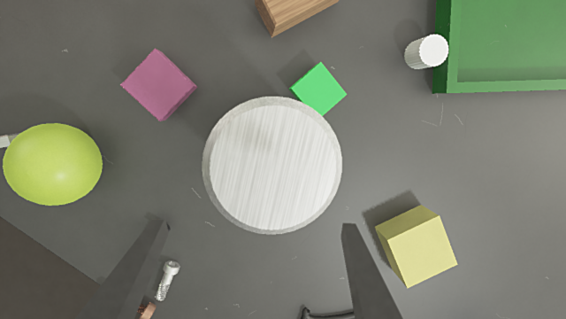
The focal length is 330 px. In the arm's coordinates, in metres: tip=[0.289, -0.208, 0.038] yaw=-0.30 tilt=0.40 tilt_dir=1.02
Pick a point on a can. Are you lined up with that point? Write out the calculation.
Can: at (271, 165)
Where the gripper would land: (253, 197)
Error right in the image ~ 0.008 m
Error up in the image ~ 0.015 m
Image right, in the arm's axes = (cos(yaw), sin(yaw)) = (cos(-0.30), sin(-0.30)) = (0.955, -0.296)
Image up, in the arm's axes = (-sin(yaw), cos(yaw)) = (0.296, 0.955)
Move = error right * image right + error up * image up = 0.008 * (0.955, -0.296) + 0.015 * (0.296, 0.955) = (0.012, 0.012) m
New position = tip + move = (0.289, -0.208) + (0.012, 0.012) = (0.301, -0.196) m
Length of the move = sqrt(0.012**2 + 0.012**2) = 0.017 m
Lined up (within 0.02 m)? 0.017 < 0.02, so yes
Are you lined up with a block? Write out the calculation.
Block: at (317, 89)
Where the gripper would land: (253, 197)
Error right in the image ~ 0.049 m
Error up in the image ~ 0.052 m
Image right, in the arm's axes = (cos(yaw), sin(yaw)) = (cos(-0.30), sin(-0.30)) = (0.955, -0.296)
Image up, in the arm's axes = (-sin(yaw), cos(yaw)) = (0.296, 0.955)
Move = error right * image right + error up * image up = 0.049 * (0.955, -0.296) + 0.052 * (0.296, 0.955) = (0.062, 0.035) m
New position = tip + move = (0.289, -0.208) + (0.062, 0.035) = (0.351, -0.173) m
Length of the move = sqrt(0.062**2 + 0.035**2) = 0.071 m
Lined up (within 0.02 m)? 0.071 >= 0.02, so no
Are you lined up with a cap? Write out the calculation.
Cap: at (426, 52)
Where the gripper would land: (253, 197)
Error right in the image ~ 0.129 m
Error up in the image ~ 0.081 m
Image right, in the arm's axes = (cos(yaw), sin(yaw)) = (cos(-0.30), sin(-0.30)) = (0.955, -0.296)
Image up, in the arm's axes = (-sin(yaw), cos(yaw)) = (0.296, 0.955)
Move = error right * image right + error up * image up = 0.129 * (0.955, -0.296) + 0.081 * (0.296, 0.955) = (0.147, 0.039) m
New position = tip + move = (0.289, -0.208) + (0.147, 0.039) = (0.436, -0.169) m
Length of the move = sqrt(0.147**2 + 0.039**2) = 0.152 m
Lined up (within 0.02 m)? 0.152 >= 0.02, so no
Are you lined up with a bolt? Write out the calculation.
Bolt: at (167, 278)
Where the gripper would land: (253, 197)
Error right in the image ~ -0.070 m
Error up in the image ~ -0.101 m
Image right, in the arm's axes = (cos(yaw), sin(yaw)) = (cos(-0.30), sin(-0.30)) = (0.955, -0.296)
Image up, in the arm's axes = (-sin(yaw), cos(yaw)) = (0.296, 0.955)
Move = error right * image right + error up * image up = -0.070 * (0.955, -0.296) + (-0.101) * (0.296, 0.955) = (-0.097, -0.076) m
New position = tip + move = (0.289, -0.208) + (-0.097, -0.076) = (0.192, -0.284) m
Length of the move = sqrt((-0.097)**2 + (-0.076)**2) = 0.123 m
Lined up (within 0.02 m)? 0.123 >= 0.02, so no
